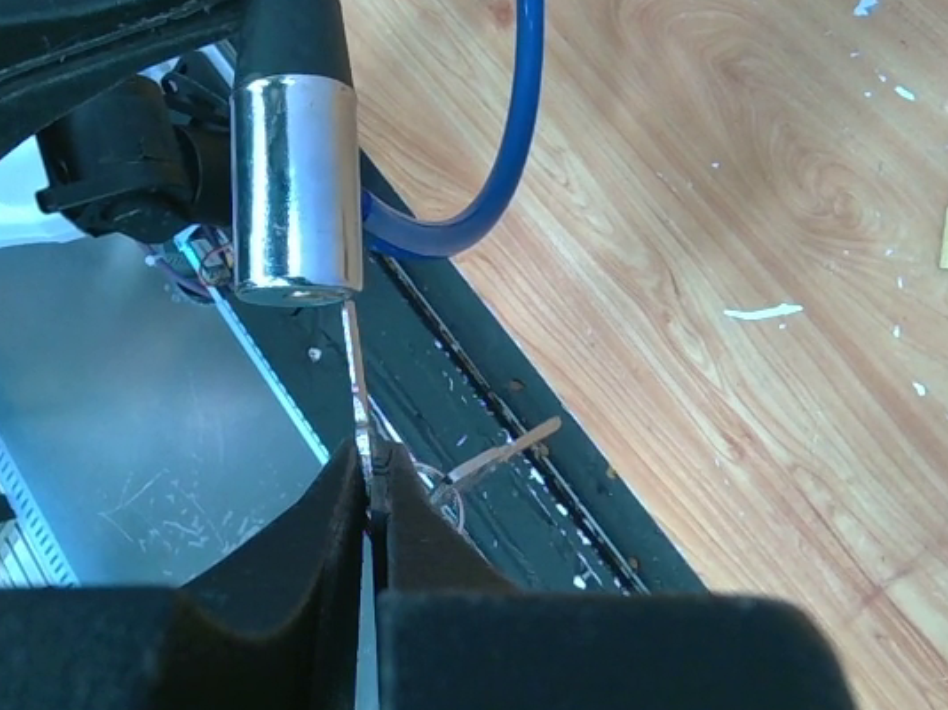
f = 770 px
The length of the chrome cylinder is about 42 mm.
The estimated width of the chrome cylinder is 23 mm.
